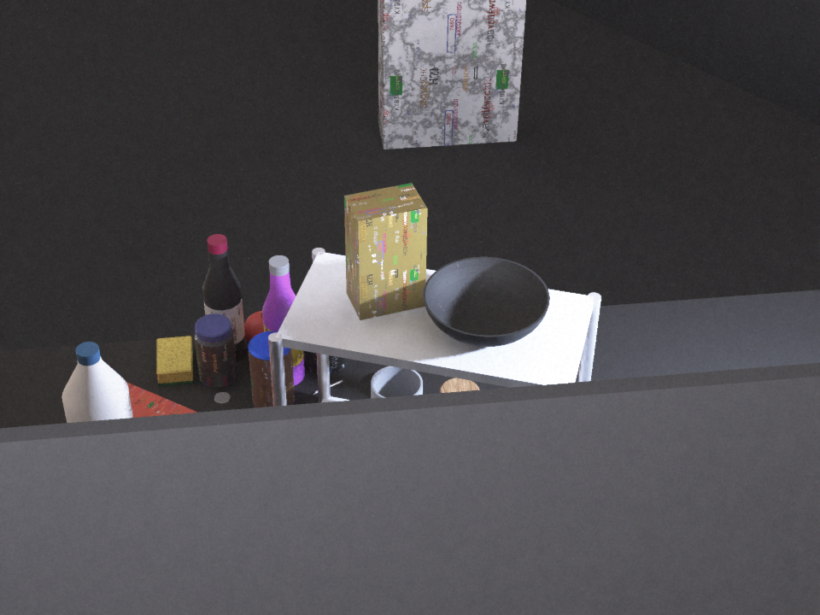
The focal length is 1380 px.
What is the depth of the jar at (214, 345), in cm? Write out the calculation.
Physical span ≈ 11.8 cm
Opposite edges: (211, 314), (220, 386)
Span in the image = √((220 − 211)² + (386 − 314)²) = 73 px
Distance = focal length × physical span ÷ span in the image = 1380 × 11.8 ÷ 73 = 223.1 cm
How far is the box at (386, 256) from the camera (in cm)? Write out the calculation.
Physical span ≈ 17.6 cm
Opposite edges: (385, 188), (388, 313)
Span in the image = √((388 − 385)² + (313 − 188)²) = 125 px
Distance = focal length × physical span ÷ span in the image = 1380 × 17.6 ÷ 125 = 194.3 cm
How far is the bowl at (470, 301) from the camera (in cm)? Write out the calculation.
Physical span ≈ 16.8 cm
Opposite edges: (424, 301), (549, 301)
Span in the image = 549 − 424 = 125 px
Distance = focal length × physical span ÷ span in the image = 1380 × 16.8 ÷ 125 = 185.5 cm
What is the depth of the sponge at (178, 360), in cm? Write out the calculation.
Physical span ≈ 5.6 cm
Opposite edges: (157, 362), (192, 360)
Span in the image = √((192 − 157)² + (362 − 360)²) = 35 px
Distance = focal length × physical span ÷ span in the image = 1380 × 5.6 ÷ 35 = 220.8 cm
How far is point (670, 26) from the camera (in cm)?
444.4
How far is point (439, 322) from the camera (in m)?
1.799
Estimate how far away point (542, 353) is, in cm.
182.8
